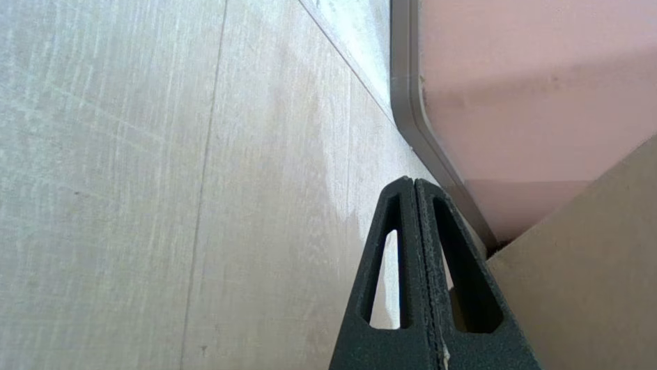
camera-to-spot at pixel [572, 16] distance ... 61.6 centimetres.
distance camera to the spot at pixel [637, 52] ... 57.7 centimetres.
viewer distance to the spot at pixel [168, 302] ... 26.0 centimetres.
the spot at pixel [295, 361]-the spot at pixel [160, 304] closer to camera ... The spot at pixel [160, 304].
